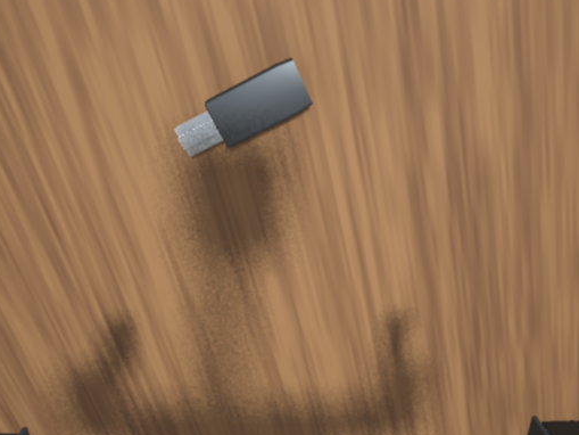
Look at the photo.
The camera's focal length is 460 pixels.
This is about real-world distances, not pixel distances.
Input: how far point x=126, y=125 from point x=529, y=412
Roughly is fine. Tell me briefly.
Output: Best guess: 9 inches.
Input: What depth would a depth sensor at the camera report for the plug at x=247, y=108? Roughly is fine. Tell me briefly.
Output: Around 7 inches.
Input: What depth does the camera see point x=454, y=367 at? Roughly is fine. Tell me briefly.
Output: It's 9 inches away.
Input: Along the optical axis, what's the offset from point x=197, y=112 to point x=529, y=412? Roughly is fine. Tell me briefly.
Output: Just about 2 inches.
Input: How far does the camera sit from point x=456, y=122? Roughly is fine. Tell me briefly.
Output: Approximately 7 inches.
